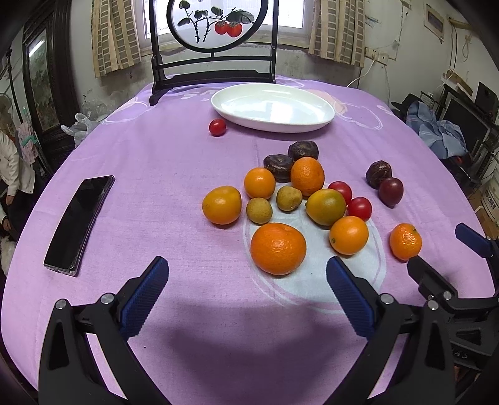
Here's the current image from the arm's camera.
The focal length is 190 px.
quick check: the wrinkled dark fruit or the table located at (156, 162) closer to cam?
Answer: The wrinkled dark fruit
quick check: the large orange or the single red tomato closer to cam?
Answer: The large orange
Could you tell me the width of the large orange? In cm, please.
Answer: 4.5 centimeters
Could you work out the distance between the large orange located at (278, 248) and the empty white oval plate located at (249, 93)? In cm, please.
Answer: 41.7 centimeters
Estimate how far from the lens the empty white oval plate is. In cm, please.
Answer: 41.9 centimeters
